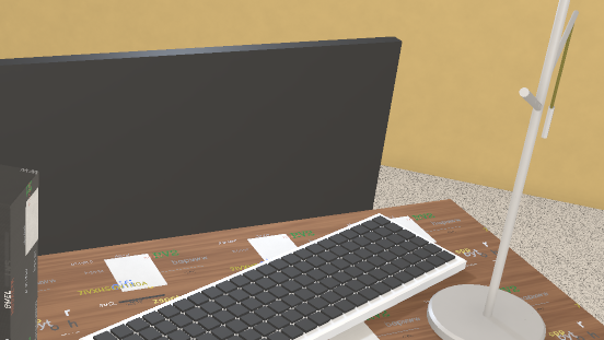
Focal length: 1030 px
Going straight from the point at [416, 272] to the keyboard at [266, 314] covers 194 mm.
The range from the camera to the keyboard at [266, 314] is 1011 mm.
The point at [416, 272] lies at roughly 1118 mm from the camera.
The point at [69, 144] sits 1246 mm from the camera.
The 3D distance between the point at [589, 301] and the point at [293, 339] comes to 2051 mm.
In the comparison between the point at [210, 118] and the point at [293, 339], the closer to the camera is the point at [293, 339].
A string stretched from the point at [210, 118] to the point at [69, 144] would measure 187 mm.
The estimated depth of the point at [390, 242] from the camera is 1171 mm.
